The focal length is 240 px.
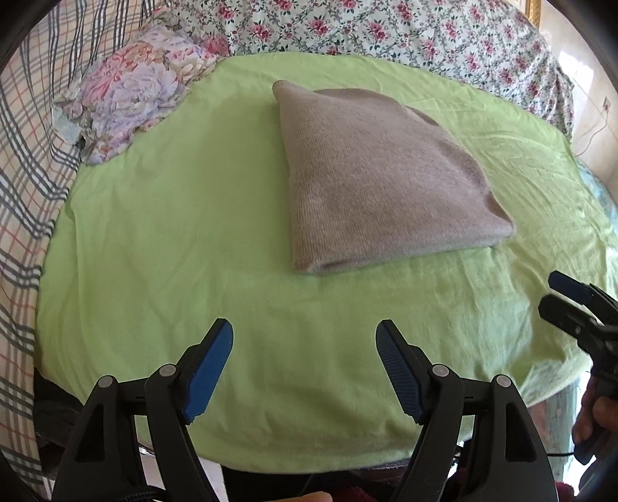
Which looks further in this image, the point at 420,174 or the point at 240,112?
the point at 240,112

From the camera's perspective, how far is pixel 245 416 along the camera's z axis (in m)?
0.130

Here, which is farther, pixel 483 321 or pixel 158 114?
pixel 158 114

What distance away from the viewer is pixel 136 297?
6.58 inches

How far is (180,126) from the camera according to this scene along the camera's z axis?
12.72 inches

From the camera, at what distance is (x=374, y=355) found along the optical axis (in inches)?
5.96

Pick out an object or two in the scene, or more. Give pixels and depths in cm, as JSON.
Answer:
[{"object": "folded gray sweater", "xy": [382, 173], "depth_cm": 18.9}, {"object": "light-green cotton sheet", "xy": [174, 239], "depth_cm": 19.9}]

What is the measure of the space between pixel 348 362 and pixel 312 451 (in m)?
0.070

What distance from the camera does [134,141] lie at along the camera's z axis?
0.307 meters

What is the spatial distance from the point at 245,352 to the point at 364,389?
0.086m

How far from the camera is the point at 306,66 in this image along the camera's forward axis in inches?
16.09

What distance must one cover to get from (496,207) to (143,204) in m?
0.409

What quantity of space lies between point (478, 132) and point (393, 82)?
0.694ft

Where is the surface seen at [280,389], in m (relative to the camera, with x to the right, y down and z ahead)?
(-0.017, 0.087, 0.141)

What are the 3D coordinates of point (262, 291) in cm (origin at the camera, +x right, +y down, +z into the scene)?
(-3.3, 2.5, 17.6)

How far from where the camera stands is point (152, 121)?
13.18 inches

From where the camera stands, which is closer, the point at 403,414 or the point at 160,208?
the point at 403,414

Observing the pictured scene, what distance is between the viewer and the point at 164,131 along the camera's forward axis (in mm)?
319
